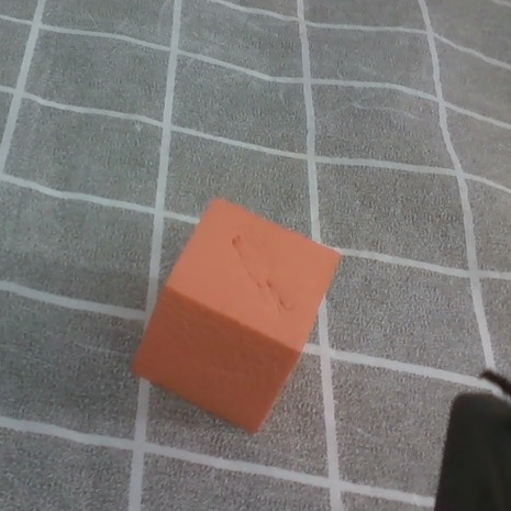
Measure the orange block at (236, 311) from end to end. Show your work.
Physical size ≈ 4.7 cm
Edge pixels: (192, 403), (278, 224)
Size in pixels = √((278 - 192)² + (403 - 224)²) = 199 px
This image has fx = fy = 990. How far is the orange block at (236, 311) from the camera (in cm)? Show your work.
Distance = focal length × physical size / size in pixels = 990 × 4.7 / 199 = 23.4 cm
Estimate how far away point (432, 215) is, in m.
0.307
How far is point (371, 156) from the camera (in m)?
0.321
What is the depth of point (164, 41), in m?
0.340
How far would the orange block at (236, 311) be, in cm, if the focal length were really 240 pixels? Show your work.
Distance = focal length × physical size / size in pixels = 240 × 4.7 / 199 = 5.7 cm
